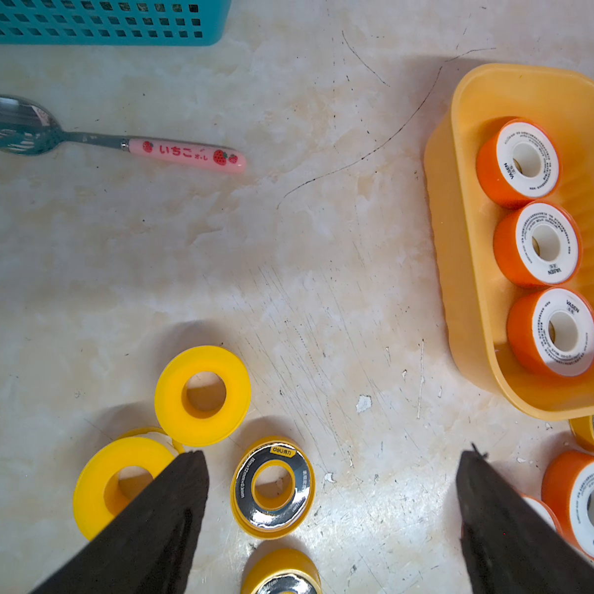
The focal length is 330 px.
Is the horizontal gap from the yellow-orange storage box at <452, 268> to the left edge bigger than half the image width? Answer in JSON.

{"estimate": "yes"}

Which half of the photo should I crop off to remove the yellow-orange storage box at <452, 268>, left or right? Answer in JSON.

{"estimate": "right"}

